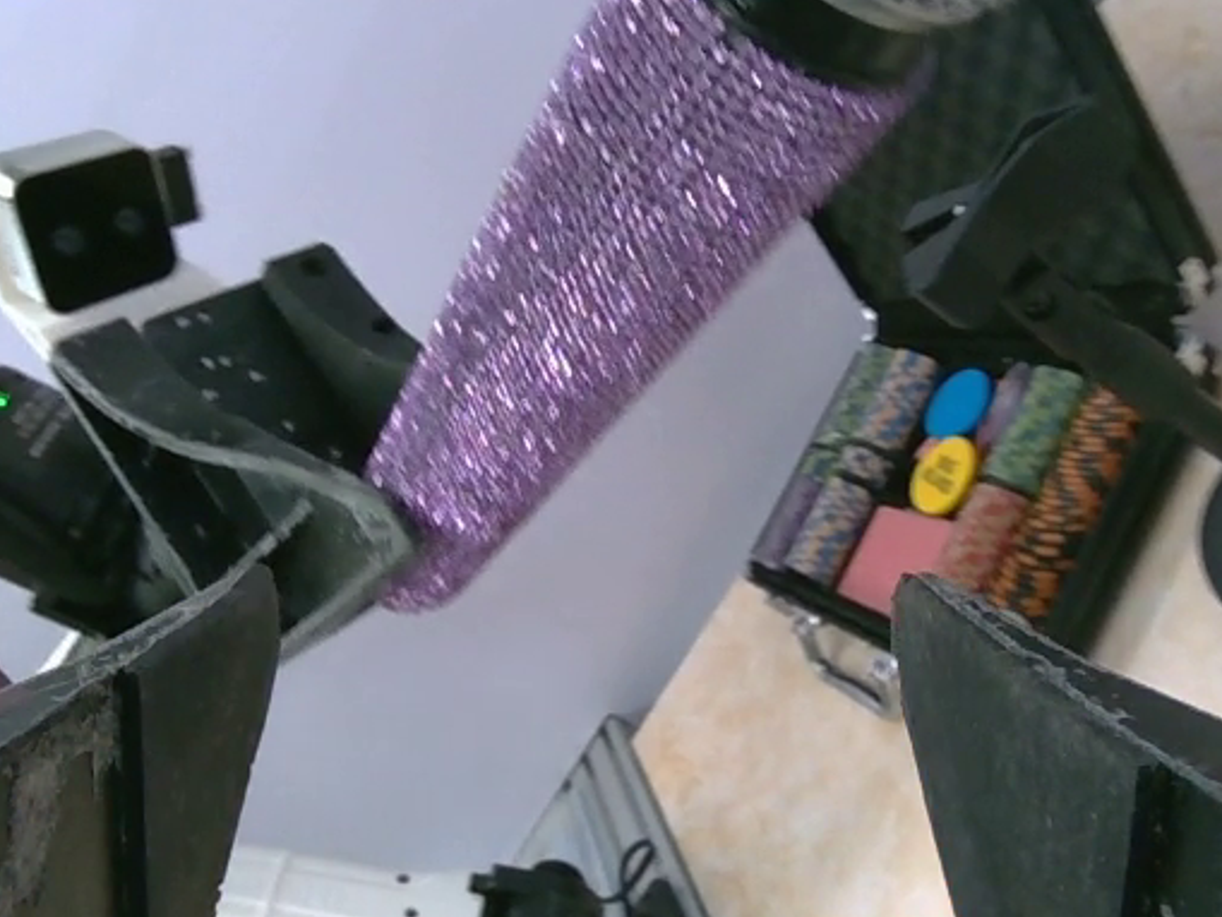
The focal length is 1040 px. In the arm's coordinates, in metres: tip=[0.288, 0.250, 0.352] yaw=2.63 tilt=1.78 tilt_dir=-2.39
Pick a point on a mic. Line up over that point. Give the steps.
Mic: pixel (627, 229)
Where the gripper would land: right of the image
Offset right in the image ≈ 0.039 m (as if seen from straight overhead; perspective puts the point's pixel left of the landing spot)
Offset up in the image ≈ 0.035 m
Image right, in the arm's axes = (cos(yaw), sin(yaw)) = (cos(2.63), sin(2.63)) = (-0.872, 0.490)
Image up, in the arm's axes = (-sin(yaw), cos(yaw)) = (-0.490, -0.872)
Move = offset right × image right + offset up × image up = 0.039 × (-0.872, 0.490) + 0.035 × (-0.490, -0.872) = (-0.051, -0.011) m
New position = tip + move = (0.288, 0.250) + (-0.051, -0.011) = (0.237, 0.239) m
Distance to move = √((-0.051)² + (-0.011)²) = 0.052 m
Lined up already (within 0.02 m)? 0.052 ≥ 0.02, so no
